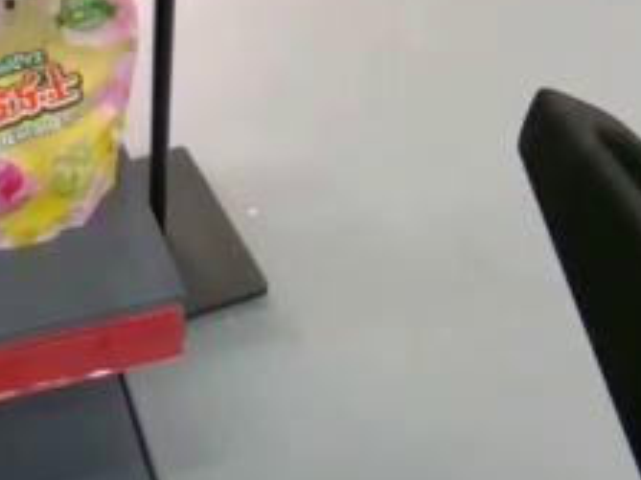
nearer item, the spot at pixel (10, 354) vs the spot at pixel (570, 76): The spot at pixel (10, 354).
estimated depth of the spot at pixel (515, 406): 1.35 m.
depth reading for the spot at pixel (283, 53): 1.72 m.
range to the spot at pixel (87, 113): 0.66 m.
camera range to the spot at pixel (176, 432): 1.22 m.
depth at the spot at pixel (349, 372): 1.33 m.
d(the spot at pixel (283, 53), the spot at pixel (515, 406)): 0.73 m.
